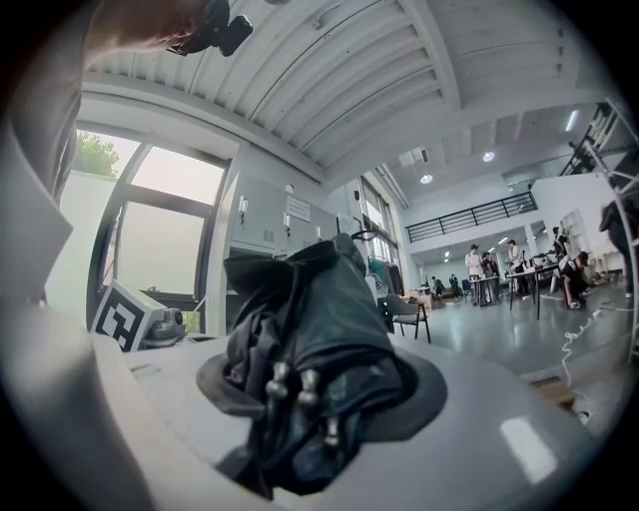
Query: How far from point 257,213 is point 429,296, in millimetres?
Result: 5280 millimetres
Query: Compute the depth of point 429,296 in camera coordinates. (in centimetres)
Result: 409 centimetres
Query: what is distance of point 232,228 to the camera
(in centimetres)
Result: 69 centimetres
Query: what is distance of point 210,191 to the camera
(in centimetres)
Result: 124 centimetres
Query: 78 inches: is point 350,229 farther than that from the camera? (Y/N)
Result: N
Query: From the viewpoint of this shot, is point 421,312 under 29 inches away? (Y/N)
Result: N
